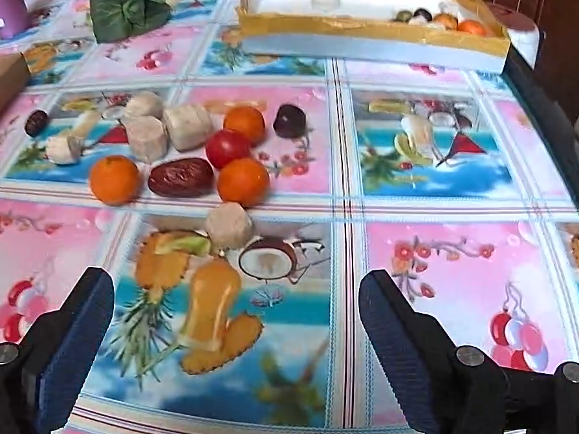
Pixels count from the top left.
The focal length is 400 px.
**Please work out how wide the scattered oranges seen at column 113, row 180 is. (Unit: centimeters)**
3.7 cm

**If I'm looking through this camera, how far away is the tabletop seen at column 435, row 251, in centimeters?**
21.6 cm

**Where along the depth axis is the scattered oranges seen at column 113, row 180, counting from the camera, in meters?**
0.258 m

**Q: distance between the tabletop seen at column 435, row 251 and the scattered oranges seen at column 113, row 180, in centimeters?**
21.2 cm

